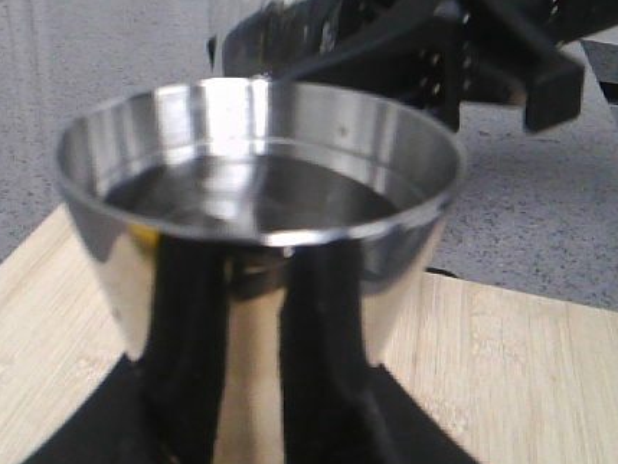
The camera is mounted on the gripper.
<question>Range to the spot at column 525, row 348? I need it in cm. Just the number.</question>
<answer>30.0</answer>
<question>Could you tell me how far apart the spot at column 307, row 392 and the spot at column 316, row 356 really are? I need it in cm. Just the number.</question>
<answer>0.7</answer>
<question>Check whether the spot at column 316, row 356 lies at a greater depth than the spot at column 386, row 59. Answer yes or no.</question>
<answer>no</answer>
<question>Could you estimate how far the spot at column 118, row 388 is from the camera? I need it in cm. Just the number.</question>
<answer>8.7</answer>
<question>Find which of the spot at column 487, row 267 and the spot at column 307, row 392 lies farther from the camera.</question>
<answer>spot at column 487, row 267</answer>
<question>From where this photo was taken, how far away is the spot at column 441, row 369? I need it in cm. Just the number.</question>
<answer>28.3</answer>
